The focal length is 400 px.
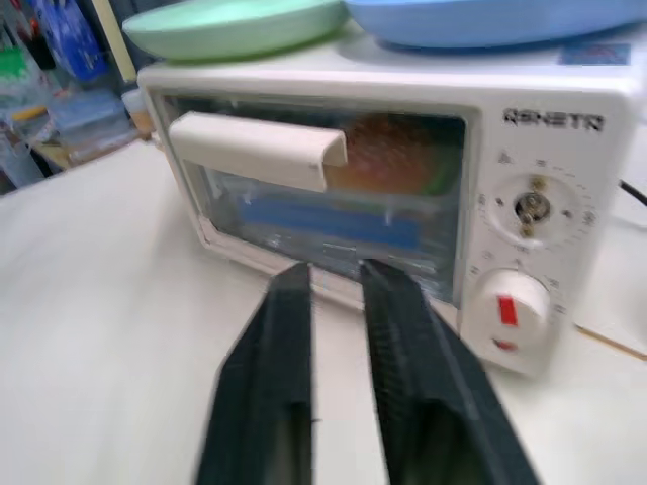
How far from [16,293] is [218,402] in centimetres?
48.8

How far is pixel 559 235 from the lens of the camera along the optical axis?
6.86 inches

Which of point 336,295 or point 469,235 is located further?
point 336,295

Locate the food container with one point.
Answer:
(334, 216)

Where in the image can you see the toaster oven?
(403, 172)

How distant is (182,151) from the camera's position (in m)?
0.26

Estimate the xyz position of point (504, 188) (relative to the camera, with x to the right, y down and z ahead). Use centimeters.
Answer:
(8.4, -2.4, 17.7)

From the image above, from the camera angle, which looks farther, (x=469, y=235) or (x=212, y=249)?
(x=212, y=249)

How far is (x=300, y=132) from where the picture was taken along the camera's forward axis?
0.699 ft

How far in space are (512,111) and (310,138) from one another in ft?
0.31

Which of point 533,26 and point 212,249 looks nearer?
point 533,26

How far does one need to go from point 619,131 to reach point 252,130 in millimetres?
171

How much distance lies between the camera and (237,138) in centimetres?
23.0

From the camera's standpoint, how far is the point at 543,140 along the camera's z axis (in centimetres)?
15.7

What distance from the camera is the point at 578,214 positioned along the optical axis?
0.17 metres

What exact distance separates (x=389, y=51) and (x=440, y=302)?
0.15 metres

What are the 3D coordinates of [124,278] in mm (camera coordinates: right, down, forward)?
(-204, 39, 423)

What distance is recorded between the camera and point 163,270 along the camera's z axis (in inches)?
16.63

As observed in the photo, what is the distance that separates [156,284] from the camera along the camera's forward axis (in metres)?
0.40
